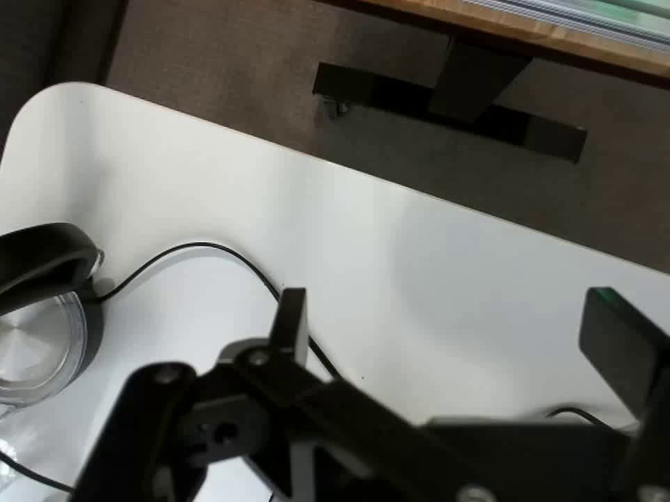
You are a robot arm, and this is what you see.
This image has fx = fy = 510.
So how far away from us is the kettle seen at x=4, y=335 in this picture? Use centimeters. It's roughly 52.4 cm from the lens.
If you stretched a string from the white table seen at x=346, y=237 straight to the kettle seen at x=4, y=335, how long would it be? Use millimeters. 358 mm
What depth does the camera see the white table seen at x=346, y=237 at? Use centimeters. About 53.7 cm.
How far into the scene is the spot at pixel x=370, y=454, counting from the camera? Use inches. The depth is 3.2 in.
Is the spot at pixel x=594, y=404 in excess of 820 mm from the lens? No
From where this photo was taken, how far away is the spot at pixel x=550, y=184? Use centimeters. Roughly 125.3 cm.
